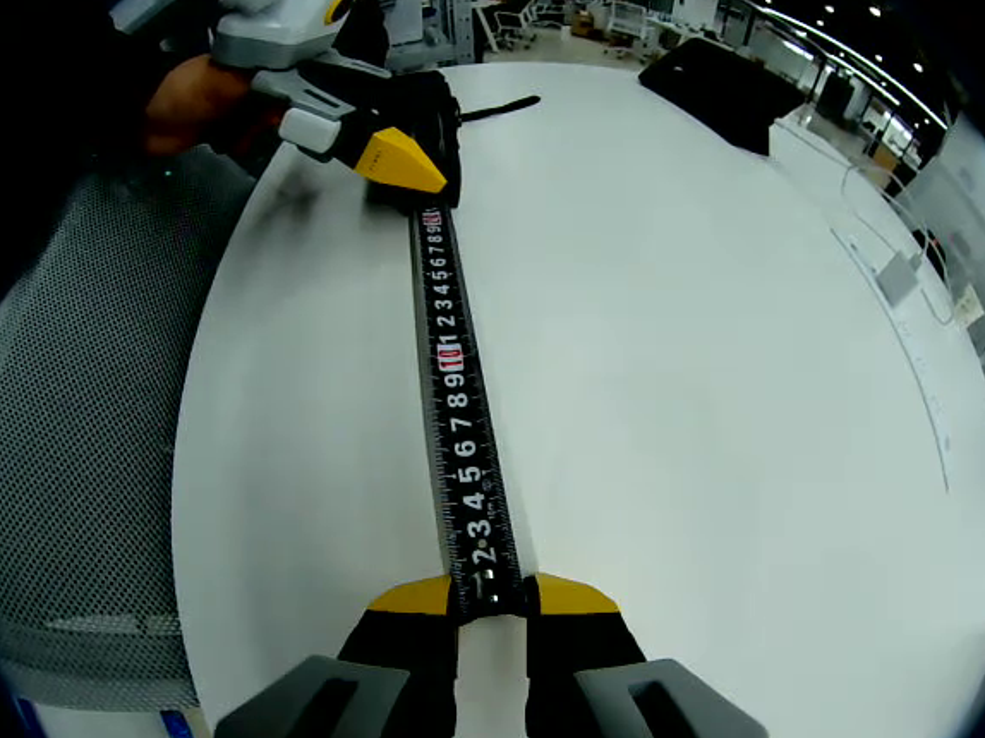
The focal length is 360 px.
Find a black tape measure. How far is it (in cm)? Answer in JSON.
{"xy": [469, 496], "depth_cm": 11.5}
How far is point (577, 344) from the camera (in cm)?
16.1
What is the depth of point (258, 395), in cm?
15.6
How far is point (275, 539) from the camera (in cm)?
12.9
